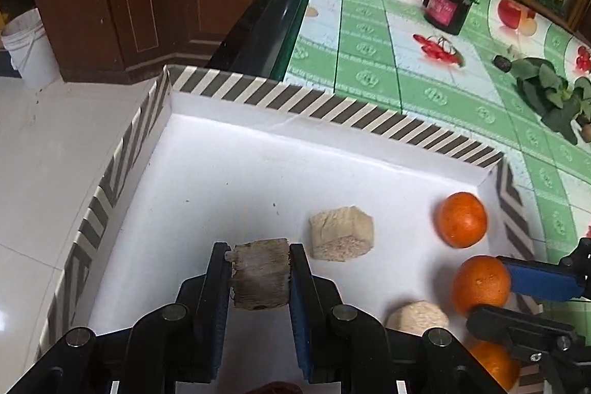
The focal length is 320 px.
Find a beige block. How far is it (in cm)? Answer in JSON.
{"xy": [341, 234], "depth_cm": 13.1}
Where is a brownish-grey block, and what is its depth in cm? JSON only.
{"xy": [261, 276], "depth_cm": 10.7}
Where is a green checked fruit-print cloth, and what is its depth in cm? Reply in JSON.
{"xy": [440, 85], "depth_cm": 25.7}
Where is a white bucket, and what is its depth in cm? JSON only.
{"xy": [30, 49], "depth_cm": 116.0}
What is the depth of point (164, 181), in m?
0.161
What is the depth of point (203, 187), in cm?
16.2
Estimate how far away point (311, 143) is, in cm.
18.4
